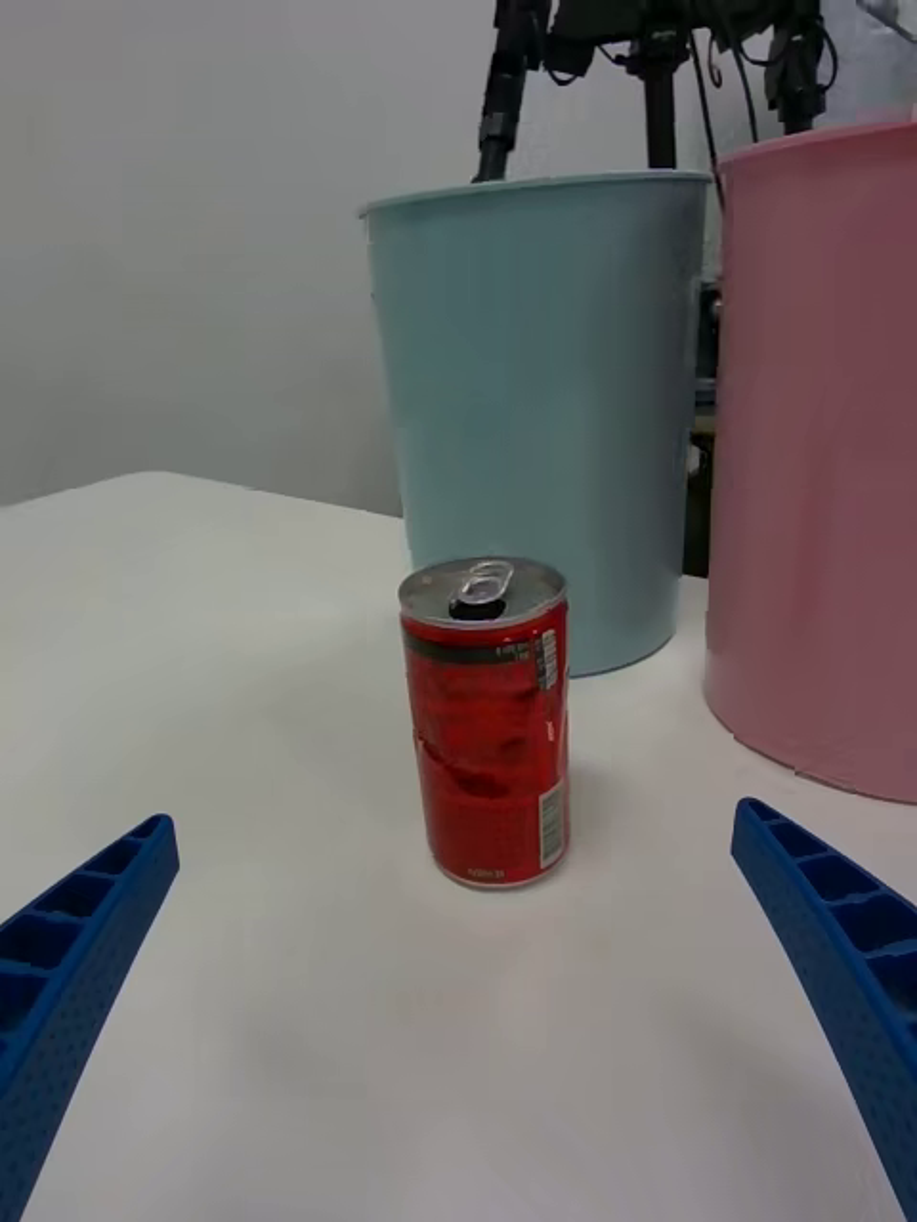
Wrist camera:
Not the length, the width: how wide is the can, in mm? 48 mm
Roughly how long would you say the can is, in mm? 111 mm
